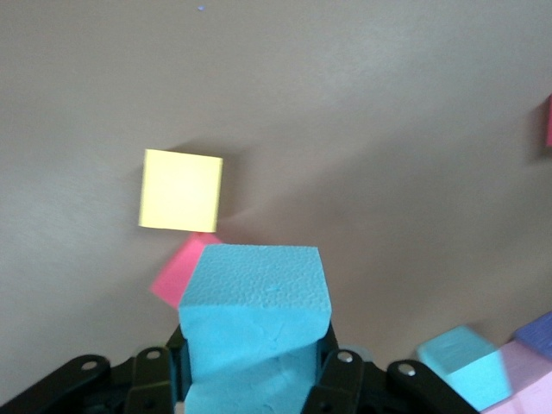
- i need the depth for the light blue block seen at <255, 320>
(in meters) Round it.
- 0.12 m from the camera.
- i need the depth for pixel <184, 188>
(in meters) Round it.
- 0.28 m from the camera.
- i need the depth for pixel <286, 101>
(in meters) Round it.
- 0.34 m from the camera.
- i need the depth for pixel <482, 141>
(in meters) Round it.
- 0.38 m from the camera.
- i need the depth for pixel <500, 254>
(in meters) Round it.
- 0.40 m from the camera.
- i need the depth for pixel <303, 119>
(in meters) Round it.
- 0.34 m from the camera.
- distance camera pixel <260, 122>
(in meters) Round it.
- 0.34 m.
